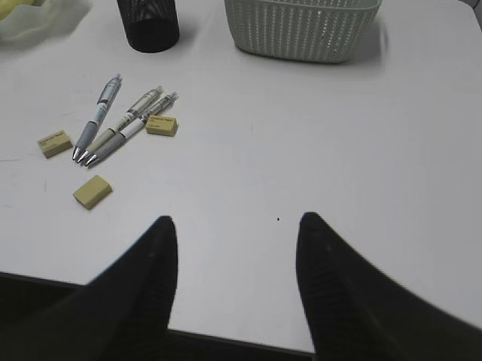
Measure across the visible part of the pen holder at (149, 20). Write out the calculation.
Real size ~ 7.2 cm
Edges: (123, 26), (178, 26)
Apparent size = 178 - 123 = 55 px
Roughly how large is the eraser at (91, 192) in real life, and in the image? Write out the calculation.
Real size ~ 3.1 cm
Edges: (80, 202), (105, 181)
Apparent size = sqrt((105 - 80)**2 + (202 - 181)**2) = 33 px
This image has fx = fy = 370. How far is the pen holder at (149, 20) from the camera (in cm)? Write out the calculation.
Distance = focal length * real size / apparent size = 370 * 7.2 / 55 = 48.4 cm
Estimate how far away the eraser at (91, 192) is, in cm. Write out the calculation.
Distance = focal length * real size / apparent size = 370 * 3.1 / 33 = 34.8 cm
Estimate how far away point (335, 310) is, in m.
0.084
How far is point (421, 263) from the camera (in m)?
0.339
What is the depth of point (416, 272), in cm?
33.4
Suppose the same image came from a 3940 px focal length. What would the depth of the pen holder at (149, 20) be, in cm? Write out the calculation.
Distance = focal length * real size / apparent size = 3940 * 7.2 / 55 = 515.8 cm
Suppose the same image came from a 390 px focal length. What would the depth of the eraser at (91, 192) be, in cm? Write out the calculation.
Distance = focal length * real size / apparent size = 390 * 3.1 / 33 = 36.6 cm
